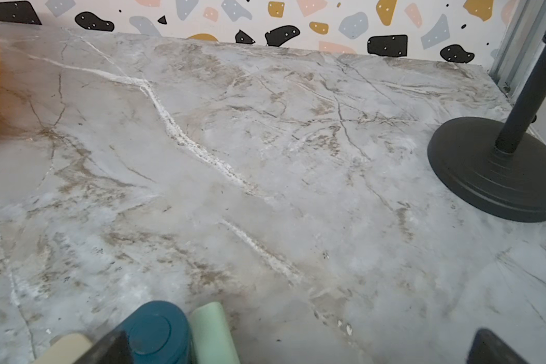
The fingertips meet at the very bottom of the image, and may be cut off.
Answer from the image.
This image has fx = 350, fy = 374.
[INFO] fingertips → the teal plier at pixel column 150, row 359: 7.9 cm
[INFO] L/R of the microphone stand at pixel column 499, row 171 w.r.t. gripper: right
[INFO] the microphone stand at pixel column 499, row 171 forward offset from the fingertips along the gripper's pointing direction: 18.3 cm
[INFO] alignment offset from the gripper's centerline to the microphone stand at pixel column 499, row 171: right 15.8 cm and down 5.1 cm
